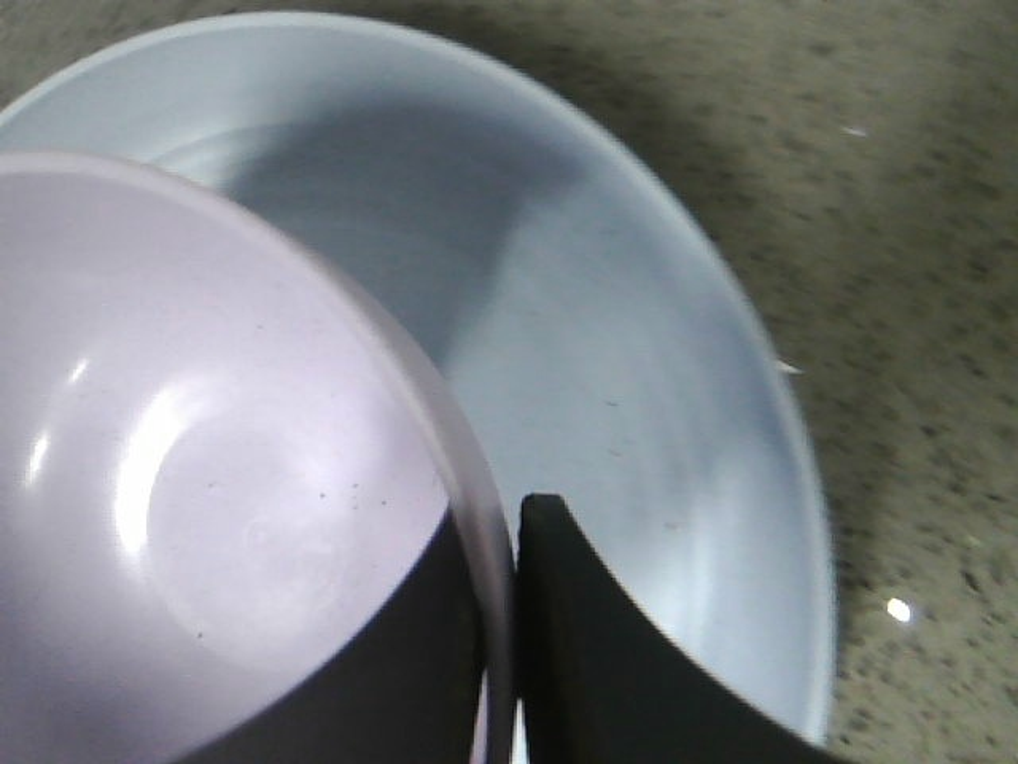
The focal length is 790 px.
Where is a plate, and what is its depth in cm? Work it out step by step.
Pixel: (595, 338)
Edge pixels: (156, 32), (826, 526)
Apparent size = sqrt((826 - 156)^2 + (526 - 32)^2) = 832 px
Actual size: about 15.8 cm
Distance = focal length * actual size / apparent size = 790 * 15.8 / 832 = 15.0 cm
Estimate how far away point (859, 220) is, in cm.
16.2
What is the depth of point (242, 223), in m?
0.109
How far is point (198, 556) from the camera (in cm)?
15.7
